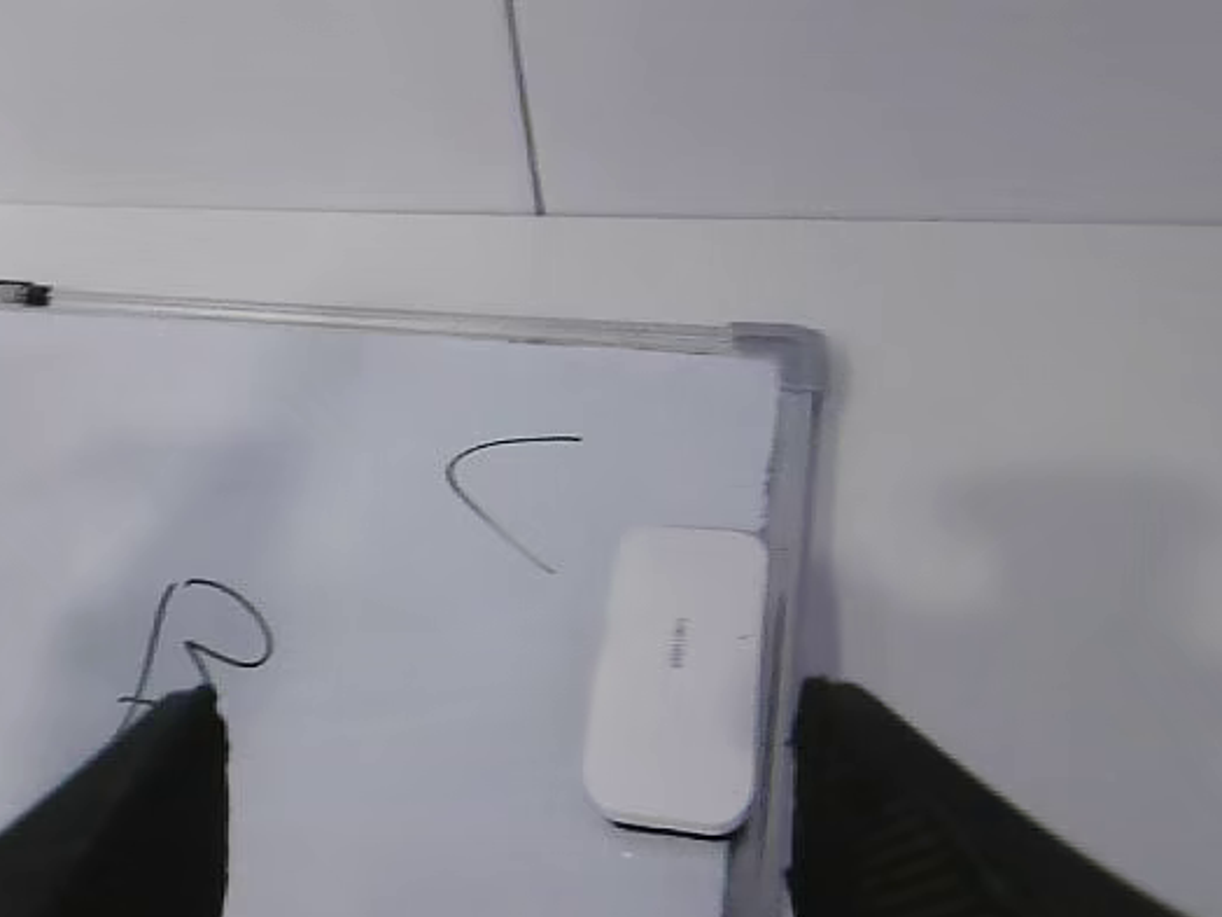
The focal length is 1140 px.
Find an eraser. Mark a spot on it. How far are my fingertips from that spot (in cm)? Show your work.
Where the fingertips would meet: pixel (503, 757), depth: about 12.1 cm
Eraser: pixel (679, 675), depth: about 43.1 cm
Ahead = object depth - fingertip depth = 43.1 - 12.1 = 31.0 cm
Right of the fingertips: about 6.4 cm
Down from the fingertips: about 3.4 cm
Total distance = sqrt(ahead^2 + right^2 + down^2) = sqrt(31.0^2 + 6.4^2 + 3.4^2) = 31.8 cm
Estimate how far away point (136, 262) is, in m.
0.724
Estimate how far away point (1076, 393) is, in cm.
54.6
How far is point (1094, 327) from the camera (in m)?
0.571
